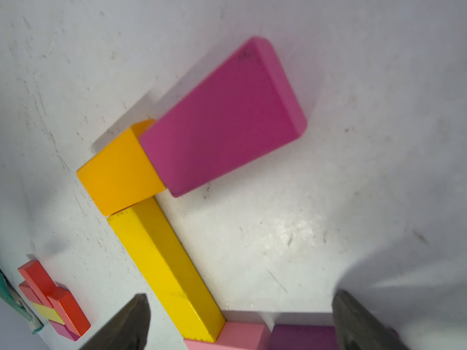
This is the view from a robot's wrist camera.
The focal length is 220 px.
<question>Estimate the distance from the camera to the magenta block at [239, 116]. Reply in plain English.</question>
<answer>It's 67 mm away.</answer>
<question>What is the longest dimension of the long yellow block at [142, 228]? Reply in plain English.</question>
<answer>Best guess, 89 mm.</answer>
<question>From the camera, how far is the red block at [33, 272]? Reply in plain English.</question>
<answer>The red block at [33, 272] sits about 274 mm away.</answer>
